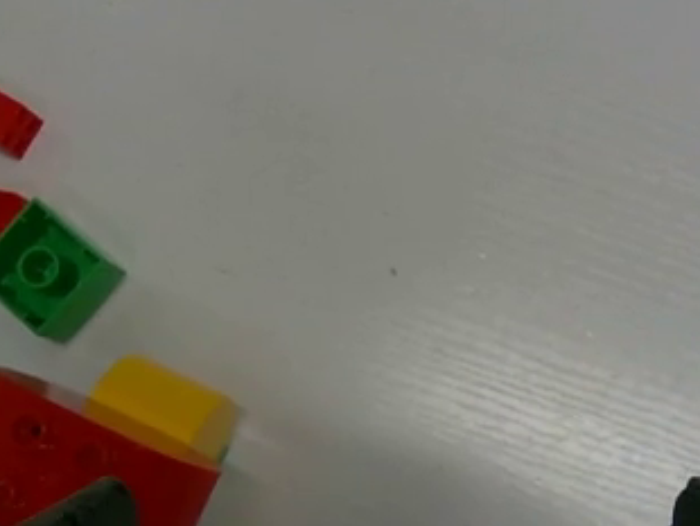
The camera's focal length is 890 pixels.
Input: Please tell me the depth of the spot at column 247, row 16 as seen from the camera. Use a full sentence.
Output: The picture puts the spot at column 247, row 16 at a depth of 31.5 cm.
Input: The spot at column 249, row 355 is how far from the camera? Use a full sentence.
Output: The spot at column 249, row 355 appears at a camera distance of 29.0 cm.
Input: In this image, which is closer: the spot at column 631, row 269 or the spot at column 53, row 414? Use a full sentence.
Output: In this photo, of the spot at column 631, row 269 and the spot at column 53, row 414, the one closer to the camera is the spot at column 53, row 414.
